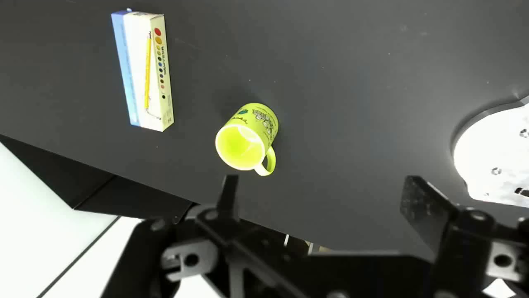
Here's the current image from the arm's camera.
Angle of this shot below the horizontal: 55°
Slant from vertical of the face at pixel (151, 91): 85°
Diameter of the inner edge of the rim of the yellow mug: 8 centimeters
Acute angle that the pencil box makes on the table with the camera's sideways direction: 87°
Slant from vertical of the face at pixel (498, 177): 88°
